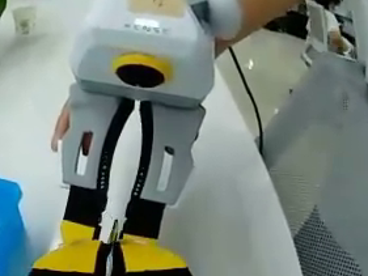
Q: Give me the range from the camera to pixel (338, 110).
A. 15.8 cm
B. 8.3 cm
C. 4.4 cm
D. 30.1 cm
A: D. 30.1 cm
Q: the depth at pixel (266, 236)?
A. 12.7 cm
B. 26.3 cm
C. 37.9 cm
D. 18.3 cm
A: B. 26.3 cm
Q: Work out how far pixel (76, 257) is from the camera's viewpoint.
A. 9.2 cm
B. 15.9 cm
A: A. 9.2 cm
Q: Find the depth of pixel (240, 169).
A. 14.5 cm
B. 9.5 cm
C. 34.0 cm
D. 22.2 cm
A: C. 34.0 cm
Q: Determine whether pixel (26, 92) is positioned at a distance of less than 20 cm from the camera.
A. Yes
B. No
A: B. No
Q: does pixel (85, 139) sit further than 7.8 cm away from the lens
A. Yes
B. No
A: A. Yes
